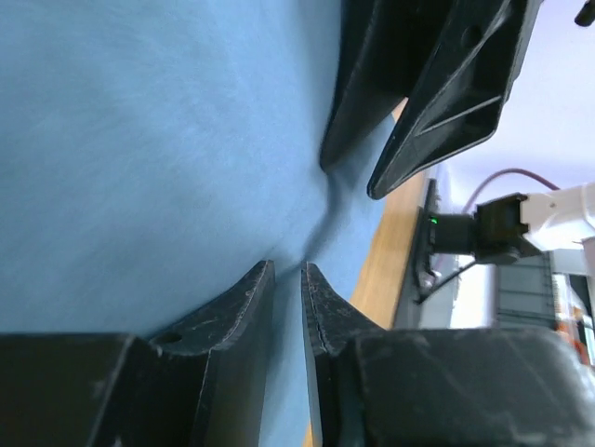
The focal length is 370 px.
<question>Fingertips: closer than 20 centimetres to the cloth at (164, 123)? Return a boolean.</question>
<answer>True</answer>
